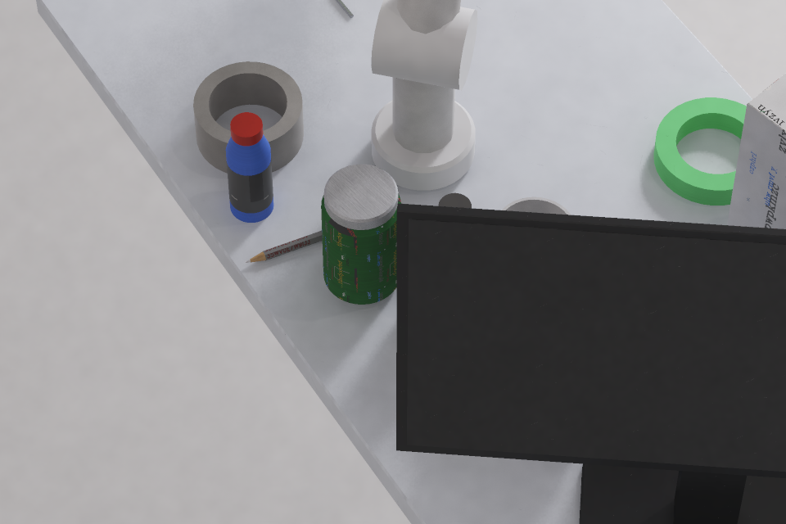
The distance between the camera and the spot at x=666, y=514 comes out to 2.39 m.
The straight-line distance between the bottle @ x=249, y=169 and the jar @ x=360, y=233 is 0.15 m.
Between the spot at x=543, y=302 and the spot at x=479, y=43, the distance is 0.66 m.
Comparing the spot at x=754, y=86 with the spot at x=479, y=43, the object at greater depth is the spot at x=754, y=86.
Depth comparison of the spot at x=543, y=302 and the spot at x=372, y=142: the farther is the spot at x=372, y=142.
Looking at the spot at x=744, y=355 and the spot at x=412, y=122, what sits nearer the lens is the spot at x=744, y=355.
